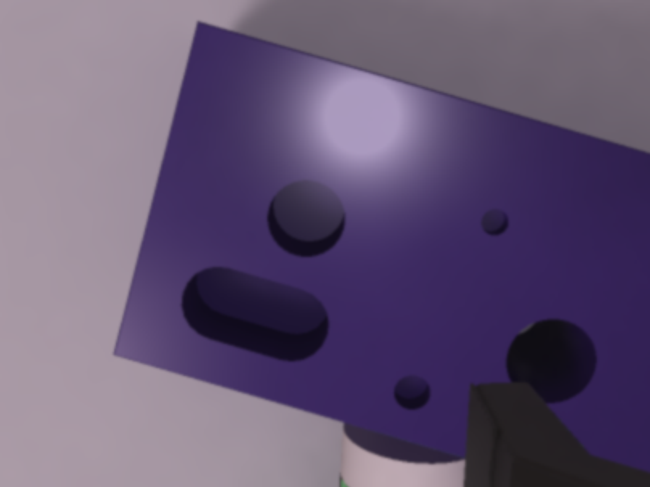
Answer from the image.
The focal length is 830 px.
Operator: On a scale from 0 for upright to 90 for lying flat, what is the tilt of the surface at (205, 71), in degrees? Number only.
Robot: 90
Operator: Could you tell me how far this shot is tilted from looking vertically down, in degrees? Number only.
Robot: 12
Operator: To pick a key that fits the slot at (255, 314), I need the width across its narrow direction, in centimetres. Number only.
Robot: 2.0
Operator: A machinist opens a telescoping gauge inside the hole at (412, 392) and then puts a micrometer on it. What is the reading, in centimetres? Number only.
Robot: 1.0
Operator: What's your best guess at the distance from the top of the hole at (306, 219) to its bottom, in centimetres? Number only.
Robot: 2.1
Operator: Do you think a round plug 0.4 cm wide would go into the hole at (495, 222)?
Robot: Yes
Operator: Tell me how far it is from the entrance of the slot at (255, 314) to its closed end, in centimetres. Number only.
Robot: 2.4
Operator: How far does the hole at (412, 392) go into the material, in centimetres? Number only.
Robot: 0.8
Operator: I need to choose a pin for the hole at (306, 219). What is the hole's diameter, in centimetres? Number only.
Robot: 2.0
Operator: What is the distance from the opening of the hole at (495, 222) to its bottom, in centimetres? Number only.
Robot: 0.6
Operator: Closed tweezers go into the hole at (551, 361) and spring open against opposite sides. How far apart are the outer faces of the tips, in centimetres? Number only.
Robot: 2.3
